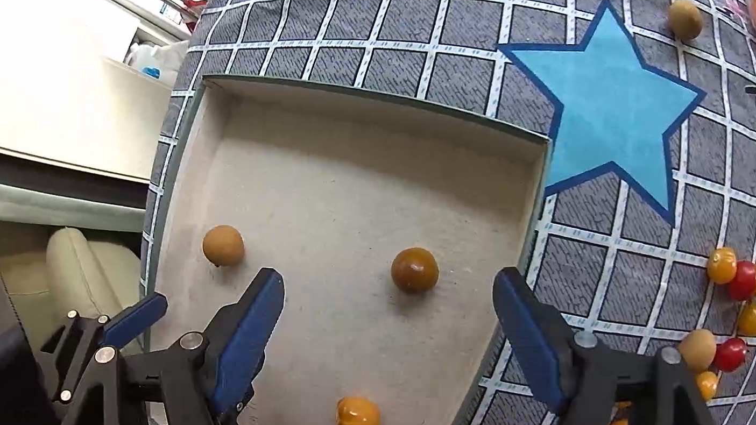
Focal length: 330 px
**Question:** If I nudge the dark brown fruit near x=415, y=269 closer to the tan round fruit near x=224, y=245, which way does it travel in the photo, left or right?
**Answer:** left

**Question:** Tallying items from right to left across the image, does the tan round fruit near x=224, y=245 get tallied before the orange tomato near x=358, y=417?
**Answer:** no

